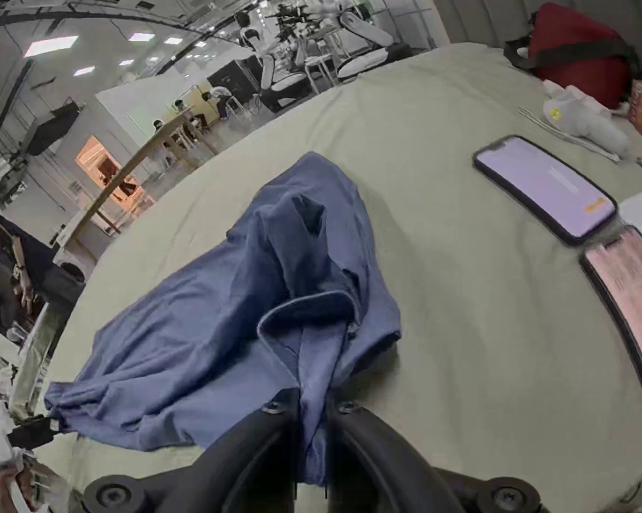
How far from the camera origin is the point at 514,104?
0.993ft

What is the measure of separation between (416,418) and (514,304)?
10.3 cm

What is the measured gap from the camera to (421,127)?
36.4cm

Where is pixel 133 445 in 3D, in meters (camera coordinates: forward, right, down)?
(0.206, -0.222, 0.219)

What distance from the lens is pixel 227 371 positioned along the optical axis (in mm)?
216

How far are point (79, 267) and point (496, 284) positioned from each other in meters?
3.265

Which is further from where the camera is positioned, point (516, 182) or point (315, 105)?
point (315, 105)

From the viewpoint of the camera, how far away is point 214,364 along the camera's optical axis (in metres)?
0.219

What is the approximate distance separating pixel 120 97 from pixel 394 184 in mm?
8365

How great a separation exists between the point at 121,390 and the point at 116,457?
99mm

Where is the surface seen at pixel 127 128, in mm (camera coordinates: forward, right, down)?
(5150, -4893, -3426)

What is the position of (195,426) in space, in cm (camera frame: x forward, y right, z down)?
(18.4, -11.1, 14.8)

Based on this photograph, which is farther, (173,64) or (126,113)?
(173,64)

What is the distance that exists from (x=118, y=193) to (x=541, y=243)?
28.395 ft

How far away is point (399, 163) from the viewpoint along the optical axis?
326 mm

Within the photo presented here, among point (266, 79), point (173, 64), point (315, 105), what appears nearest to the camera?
point (315, 105)

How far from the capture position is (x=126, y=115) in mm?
5154

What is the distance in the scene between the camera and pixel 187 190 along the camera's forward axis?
841 millimetres

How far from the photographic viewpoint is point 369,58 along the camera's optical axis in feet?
6.044

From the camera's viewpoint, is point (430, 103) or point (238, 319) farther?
point (430, 103)

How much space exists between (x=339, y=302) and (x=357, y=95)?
2.235 ft

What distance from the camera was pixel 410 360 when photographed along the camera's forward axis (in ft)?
0.545

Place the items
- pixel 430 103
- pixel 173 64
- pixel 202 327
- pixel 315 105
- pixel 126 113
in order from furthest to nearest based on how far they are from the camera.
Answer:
pixel 173 64
pixel 126 113
pixel 315 105
pixel 430 103
pixel 202 327
